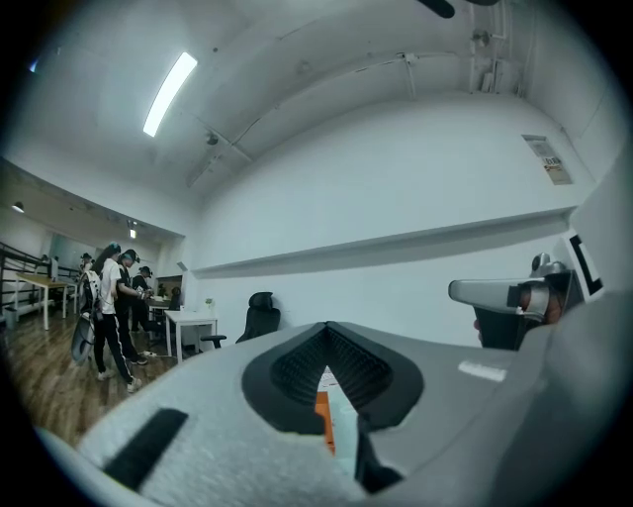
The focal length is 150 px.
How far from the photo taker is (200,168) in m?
2.07

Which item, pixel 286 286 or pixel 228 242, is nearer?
pixel 286 286

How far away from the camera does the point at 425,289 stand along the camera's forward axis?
2.729ft

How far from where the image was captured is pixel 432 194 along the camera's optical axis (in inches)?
31.63

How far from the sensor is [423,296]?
82.8 centimetres

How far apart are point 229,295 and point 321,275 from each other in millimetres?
1331

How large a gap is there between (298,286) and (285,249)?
34.9 cm

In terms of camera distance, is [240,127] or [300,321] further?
[240,127]

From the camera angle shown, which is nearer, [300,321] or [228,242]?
[300,321]

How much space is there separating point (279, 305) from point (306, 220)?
82.2cm

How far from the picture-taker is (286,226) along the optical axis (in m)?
1.30

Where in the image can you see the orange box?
[326, 419]

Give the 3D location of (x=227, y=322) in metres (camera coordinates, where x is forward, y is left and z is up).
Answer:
(1.648, 1.166, -0.909)

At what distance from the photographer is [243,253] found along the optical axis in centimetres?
150.7

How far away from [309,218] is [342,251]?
15.08 inches

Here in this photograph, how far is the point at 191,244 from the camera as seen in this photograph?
7.831 feet

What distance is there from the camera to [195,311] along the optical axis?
2029mm

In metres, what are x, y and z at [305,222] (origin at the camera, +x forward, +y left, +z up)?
(1.216, 0.110, 0.245)
